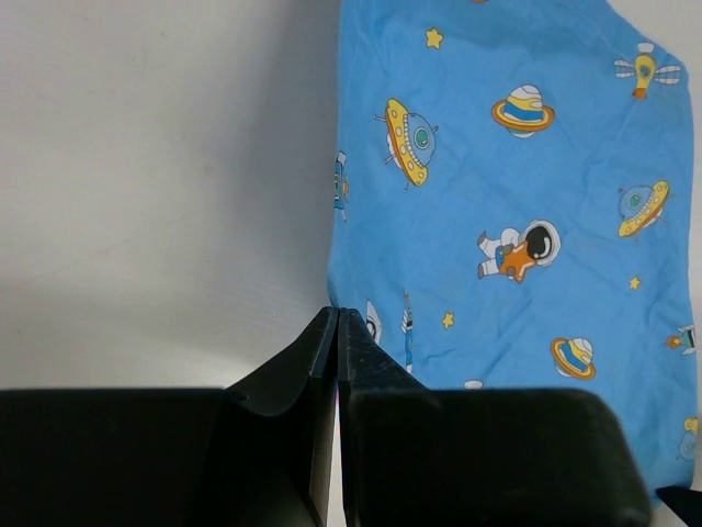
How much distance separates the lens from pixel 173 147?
0.25 m

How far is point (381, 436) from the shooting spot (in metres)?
0.03

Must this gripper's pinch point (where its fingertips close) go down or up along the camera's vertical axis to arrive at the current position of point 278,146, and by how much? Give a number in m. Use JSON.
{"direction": "up", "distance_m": 0.092}

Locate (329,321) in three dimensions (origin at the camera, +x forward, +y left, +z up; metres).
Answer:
(0.126, 0.007, -0.015)

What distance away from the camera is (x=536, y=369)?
1.093 ft

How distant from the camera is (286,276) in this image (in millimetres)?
279

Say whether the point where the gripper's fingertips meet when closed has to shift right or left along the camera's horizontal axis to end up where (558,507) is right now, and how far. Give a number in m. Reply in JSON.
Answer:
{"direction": "right", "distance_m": 0.020}

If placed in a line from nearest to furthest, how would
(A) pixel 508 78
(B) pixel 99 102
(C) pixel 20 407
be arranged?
(C) pixel 20 407 < (B) pixel 99 102 < (A) pixel 508 78

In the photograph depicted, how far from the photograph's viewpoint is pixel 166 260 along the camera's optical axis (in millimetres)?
255

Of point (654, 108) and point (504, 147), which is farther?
point (654, 108)

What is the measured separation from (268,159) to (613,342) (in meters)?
0.32

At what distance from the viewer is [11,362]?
0.779 ft

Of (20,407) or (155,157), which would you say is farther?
(155,157)

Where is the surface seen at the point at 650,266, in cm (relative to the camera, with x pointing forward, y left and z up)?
(35.9, -25.1, 0.3)

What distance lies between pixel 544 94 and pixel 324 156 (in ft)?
0.54

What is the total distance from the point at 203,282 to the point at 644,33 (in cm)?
39.1

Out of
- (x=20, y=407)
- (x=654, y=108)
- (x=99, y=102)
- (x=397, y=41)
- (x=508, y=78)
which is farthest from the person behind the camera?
(x=654, y=108)

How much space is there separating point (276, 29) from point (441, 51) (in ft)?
0.34

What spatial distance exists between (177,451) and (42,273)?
0.26 metres

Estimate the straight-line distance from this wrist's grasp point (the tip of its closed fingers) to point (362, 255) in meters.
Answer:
0.13

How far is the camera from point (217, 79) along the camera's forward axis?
9.82 inches

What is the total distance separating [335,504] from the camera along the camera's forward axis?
74mm

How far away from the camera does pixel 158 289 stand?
0.26m

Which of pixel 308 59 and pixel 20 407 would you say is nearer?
pixel 20 407

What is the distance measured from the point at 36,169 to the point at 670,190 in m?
0.45

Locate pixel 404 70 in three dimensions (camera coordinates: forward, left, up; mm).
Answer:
(266, -31, 124)

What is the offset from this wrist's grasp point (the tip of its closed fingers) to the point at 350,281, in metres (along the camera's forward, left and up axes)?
(0.122, -0.004, 0.009)
